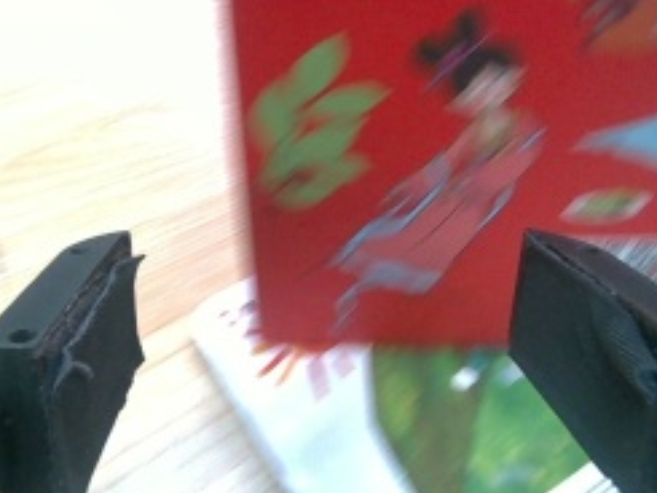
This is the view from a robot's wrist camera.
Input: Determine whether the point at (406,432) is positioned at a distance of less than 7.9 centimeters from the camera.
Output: no
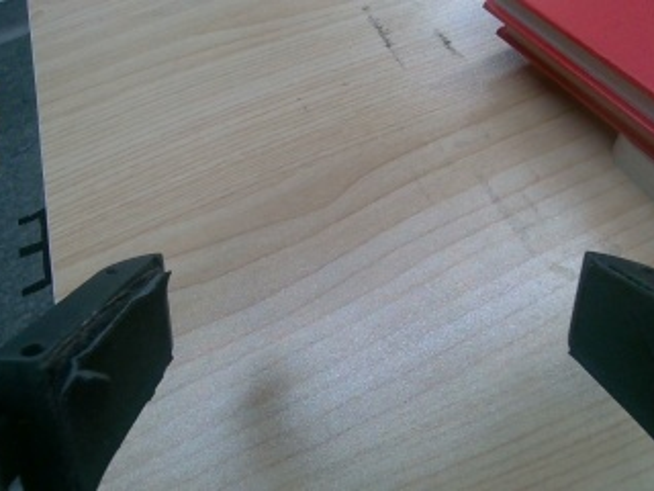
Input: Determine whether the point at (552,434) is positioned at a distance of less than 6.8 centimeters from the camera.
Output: no
